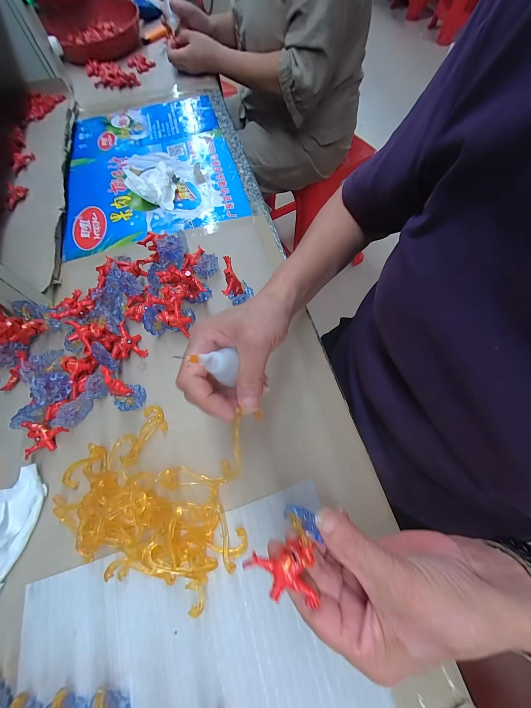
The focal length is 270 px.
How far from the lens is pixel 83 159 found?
1.648 ft

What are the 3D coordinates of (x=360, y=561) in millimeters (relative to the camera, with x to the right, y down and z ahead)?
(57, 125, 161)

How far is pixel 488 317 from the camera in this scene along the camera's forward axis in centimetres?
17.3

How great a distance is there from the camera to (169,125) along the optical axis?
0.534 meters

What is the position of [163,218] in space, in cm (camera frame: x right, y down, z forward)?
(-16.4, -21.6, 42.9)

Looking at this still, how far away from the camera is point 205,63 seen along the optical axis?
613 mm

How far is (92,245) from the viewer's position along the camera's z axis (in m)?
0.420

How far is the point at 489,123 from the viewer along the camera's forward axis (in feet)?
0.501

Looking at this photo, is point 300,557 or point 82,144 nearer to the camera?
point 300,557

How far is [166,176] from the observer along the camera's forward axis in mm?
422

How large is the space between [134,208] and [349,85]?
2.110 ft

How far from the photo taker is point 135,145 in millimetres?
515

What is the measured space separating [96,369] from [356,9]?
840mm

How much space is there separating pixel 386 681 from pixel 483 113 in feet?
1.081

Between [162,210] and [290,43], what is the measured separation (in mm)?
462

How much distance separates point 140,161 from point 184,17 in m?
0.453

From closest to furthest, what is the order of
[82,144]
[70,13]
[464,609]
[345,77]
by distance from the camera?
[464,609] < [82,144] < [345,77] < [70,13]

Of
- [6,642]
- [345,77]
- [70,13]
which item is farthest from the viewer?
[70,13]

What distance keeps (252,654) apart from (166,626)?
0.241 feet

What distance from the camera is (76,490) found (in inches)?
10.71

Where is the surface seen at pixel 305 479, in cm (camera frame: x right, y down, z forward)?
(4.0, 12.5, 26.8)

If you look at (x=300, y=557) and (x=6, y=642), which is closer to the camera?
(x=300, y=557)

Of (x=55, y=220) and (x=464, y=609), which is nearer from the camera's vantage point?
(x=464, y=609)
